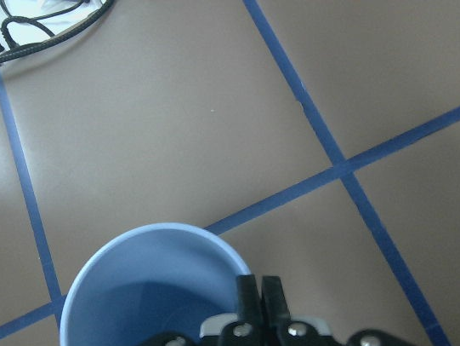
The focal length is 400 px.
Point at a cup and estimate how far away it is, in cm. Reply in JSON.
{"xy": [161, 277], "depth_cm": 21.7}
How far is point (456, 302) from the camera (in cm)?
24.6
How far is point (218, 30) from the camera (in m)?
0.327
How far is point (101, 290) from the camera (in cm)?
18.8
